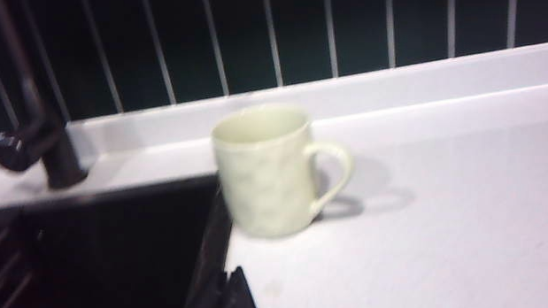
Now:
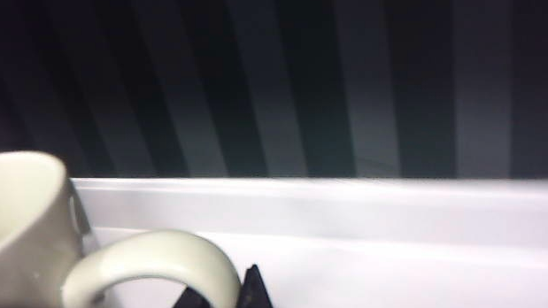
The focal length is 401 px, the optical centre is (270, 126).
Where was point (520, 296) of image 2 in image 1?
[357, 128]
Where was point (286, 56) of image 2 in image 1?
[213, 9]
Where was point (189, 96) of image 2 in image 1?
[151, 43]
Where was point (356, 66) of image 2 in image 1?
[254, 12]
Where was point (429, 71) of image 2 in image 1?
[293, 11]
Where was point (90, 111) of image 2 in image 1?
[78, 63]
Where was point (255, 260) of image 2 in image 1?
[206, 147]
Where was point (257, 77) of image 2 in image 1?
[196, 25]
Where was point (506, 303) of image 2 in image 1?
[350, 131]
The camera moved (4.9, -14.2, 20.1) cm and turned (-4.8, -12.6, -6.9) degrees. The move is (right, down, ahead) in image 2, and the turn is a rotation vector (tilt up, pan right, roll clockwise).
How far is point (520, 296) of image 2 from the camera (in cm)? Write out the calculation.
In image 1: (357, 128)
Lens distortion: small
With the camera's turn undone = (357, 128) rotated by (4.8, 12.6, 6.9) degrees = (457, 110)
Parallax in y = 110 - 296 = -186 px
Pixels from centre = 110 - 126 = -16 px
Depth = (focal length · move down - pixels from centre · move ahead) / parallax = (401 · (-14.2) - (-16) · 20.1) / (-186) = (-5694.2 - (-321.6)) / (-186) = -5372.6 / (-186) = 28.9 cm
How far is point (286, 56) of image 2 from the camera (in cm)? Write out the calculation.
In image 1: (213, 9)
Lens distortion: small
With the camera's turn undone = (213, 9) rotated by (4.8, 12.6, 6.9) degrees = (318, -29)
Parallax in y = -29 - 56 = -85 px
Pixels from centre = -29 - 126 = -155 px
Depth = (focal length · move down - pixels from centre · move ahead) / parallax = (401 · (-14.2) - (-155) · 20.1) / (-85) = (-5694.2 - (-3115.5)) / (-85) = -2578.7 / (-85) = 30.3 cm
